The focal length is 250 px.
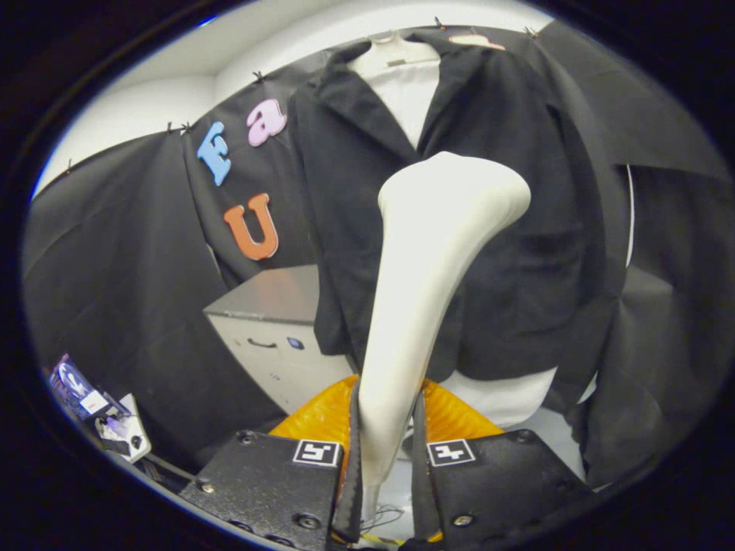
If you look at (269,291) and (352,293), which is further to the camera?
(269,291)

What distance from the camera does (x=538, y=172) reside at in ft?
0.688

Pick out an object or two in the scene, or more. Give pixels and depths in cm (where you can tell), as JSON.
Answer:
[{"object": "white shirt", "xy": [406, 83]}, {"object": "white garment steamer", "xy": [429, 283], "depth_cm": 10.6}, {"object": "black jacket", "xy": [508, 236], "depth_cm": 23.9}]

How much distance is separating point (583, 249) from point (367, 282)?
0.964 ft

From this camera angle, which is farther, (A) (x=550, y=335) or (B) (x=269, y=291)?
(B) (x=269, y=291)

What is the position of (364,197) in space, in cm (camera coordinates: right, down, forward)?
(-0.5, -10.9, 28.9)

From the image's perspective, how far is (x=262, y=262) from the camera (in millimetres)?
1056

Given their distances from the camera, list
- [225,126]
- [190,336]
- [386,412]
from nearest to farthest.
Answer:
[386,412], [225,126], [190,336]

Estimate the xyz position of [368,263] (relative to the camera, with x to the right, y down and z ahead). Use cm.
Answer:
(0.1, -1.7, 31.3)

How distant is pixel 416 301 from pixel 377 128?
25.6 centimetres

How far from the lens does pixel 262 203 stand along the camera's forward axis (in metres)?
0.916

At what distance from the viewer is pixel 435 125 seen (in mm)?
227

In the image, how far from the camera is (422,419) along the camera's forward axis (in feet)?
0.274

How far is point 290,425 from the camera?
80 millimetres

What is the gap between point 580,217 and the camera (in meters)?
0.213

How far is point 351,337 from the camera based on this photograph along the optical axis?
1.289 feet

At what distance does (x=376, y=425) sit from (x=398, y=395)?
2.3 cm

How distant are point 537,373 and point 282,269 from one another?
30.88 inches
